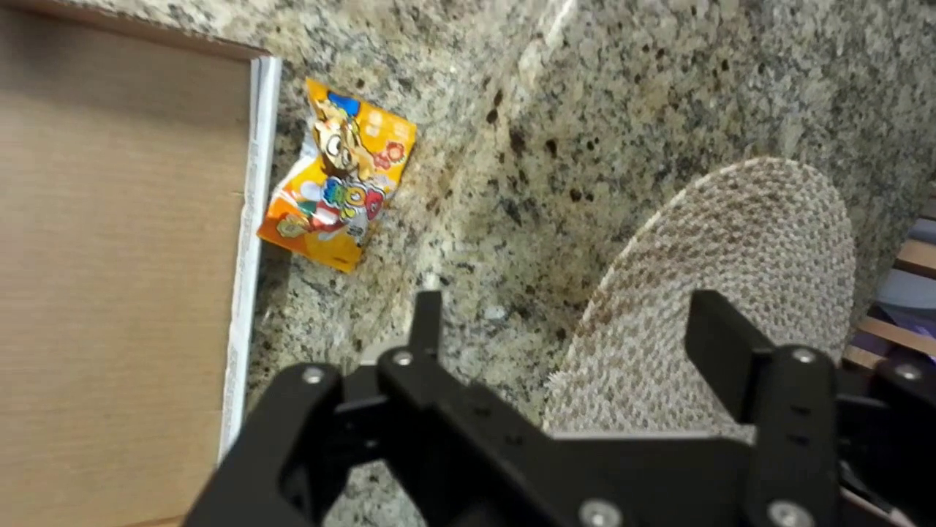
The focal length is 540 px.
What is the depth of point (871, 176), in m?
0.491
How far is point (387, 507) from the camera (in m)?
0.320
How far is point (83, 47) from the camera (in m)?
0.283
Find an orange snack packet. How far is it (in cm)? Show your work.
Position in the image: (340, 179)
Edges: (306, 256), (364, 102)
Apparent span = sqrt((364 - 306)^2 + (256 - 102)^2) = 165 px
Actual span ≈ 10.8 cm
Depth = focal length * actual span / apparent span = 540 * 10.8 / 165 = 35.3 cm
